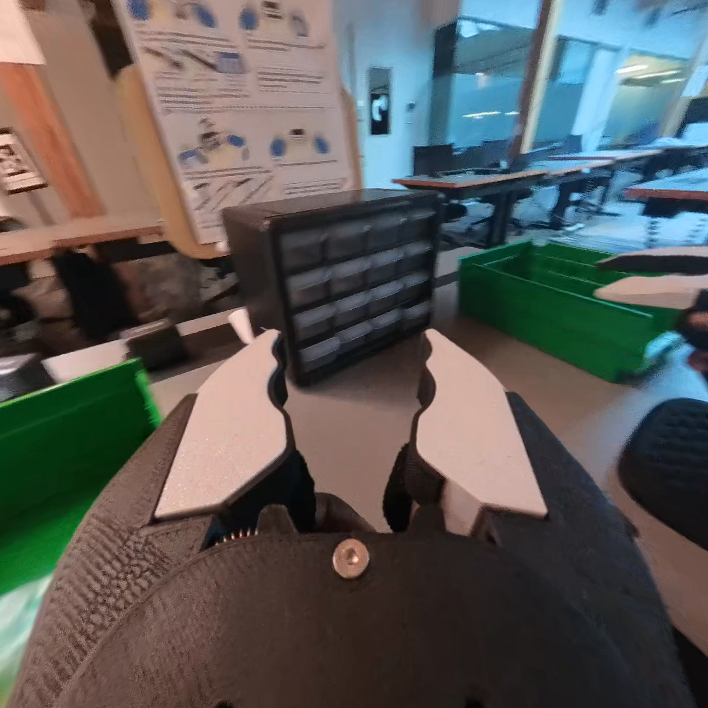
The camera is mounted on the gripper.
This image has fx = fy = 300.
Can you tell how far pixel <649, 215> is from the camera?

Around 4.9 ft.

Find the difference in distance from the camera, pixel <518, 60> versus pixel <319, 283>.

Around 13.7 ft.

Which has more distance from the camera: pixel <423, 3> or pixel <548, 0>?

Pixel <423, 3>.

